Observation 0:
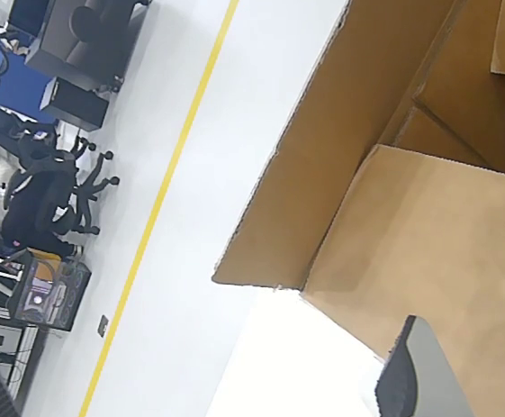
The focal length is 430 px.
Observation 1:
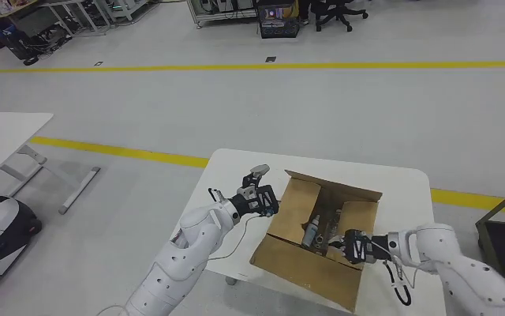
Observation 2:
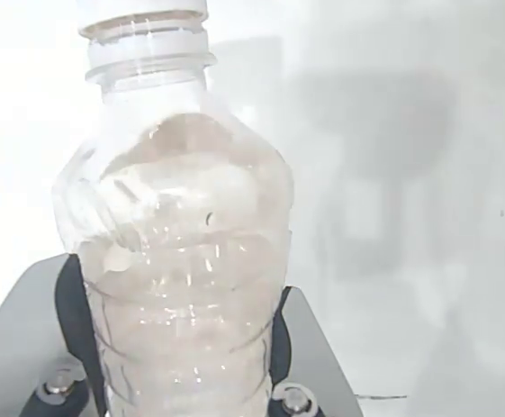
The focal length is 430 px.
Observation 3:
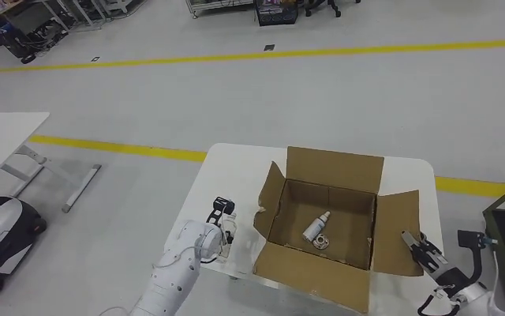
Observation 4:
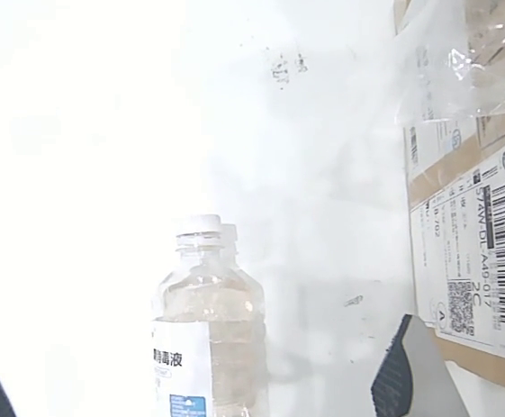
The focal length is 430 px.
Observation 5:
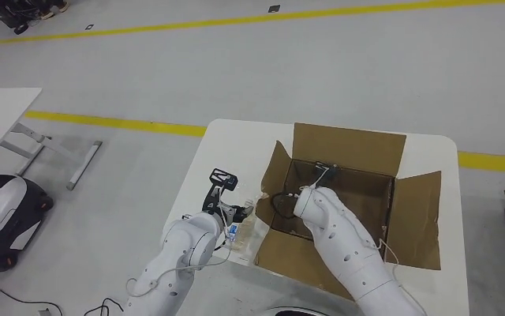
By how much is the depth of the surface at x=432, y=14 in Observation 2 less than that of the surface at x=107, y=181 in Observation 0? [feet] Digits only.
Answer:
8.8
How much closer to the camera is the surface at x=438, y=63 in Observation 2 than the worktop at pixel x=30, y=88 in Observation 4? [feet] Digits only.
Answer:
0.5
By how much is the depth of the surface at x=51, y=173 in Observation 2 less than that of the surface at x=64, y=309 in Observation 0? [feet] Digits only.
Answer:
8.3
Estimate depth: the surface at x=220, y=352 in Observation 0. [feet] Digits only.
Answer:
5.1
